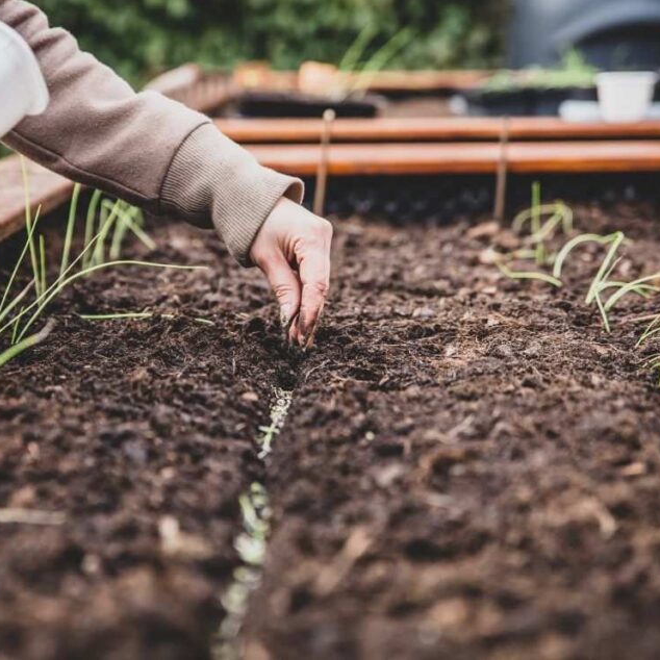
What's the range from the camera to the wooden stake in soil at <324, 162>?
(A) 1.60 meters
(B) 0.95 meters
A
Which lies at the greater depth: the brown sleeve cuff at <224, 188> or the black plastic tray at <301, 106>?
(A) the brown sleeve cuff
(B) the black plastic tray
B
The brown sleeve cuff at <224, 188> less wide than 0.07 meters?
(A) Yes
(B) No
B
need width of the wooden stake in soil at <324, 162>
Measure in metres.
0.01 meters
